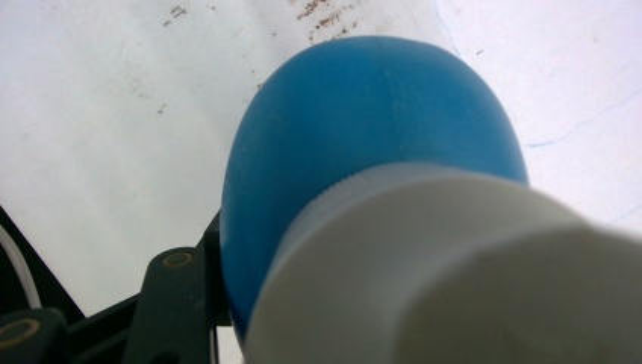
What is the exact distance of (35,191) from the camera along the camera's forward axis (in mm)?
208

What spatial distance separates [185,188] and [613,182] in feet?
0.934

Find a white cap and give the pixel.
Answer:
[470, 266]

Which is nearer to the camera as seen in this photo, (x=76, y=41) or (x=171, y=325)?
(x=171, y=325)

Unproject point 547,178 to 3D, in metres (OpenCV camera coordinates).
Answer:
(0.151, -0.002, 0.218)

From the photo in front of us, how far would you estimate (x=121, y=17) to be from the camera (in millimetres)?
195

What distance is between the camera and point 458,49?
204 millimetres

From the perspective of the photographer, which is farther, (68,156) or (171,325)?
(68,156)

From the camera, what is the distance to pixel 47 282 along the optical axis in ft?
0.740

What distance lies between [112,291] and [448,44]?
0.271 meters

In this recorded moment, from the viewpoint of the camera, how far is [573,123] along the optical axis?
8.40 inches

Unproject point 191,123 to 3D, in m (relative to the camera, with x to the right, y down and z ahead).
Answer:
(-0.081, -0.036, 0.205)

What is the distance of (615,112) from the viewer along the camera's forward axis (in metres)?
0.213

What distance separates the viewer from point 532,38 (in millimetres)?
204

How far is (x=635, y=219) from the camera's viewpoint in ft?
0.736

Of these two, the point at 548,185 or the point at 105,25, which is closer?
the point at 105,25

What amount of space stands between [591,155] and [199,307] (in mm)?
257

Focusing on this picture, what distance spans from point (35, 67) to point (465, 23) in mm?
263
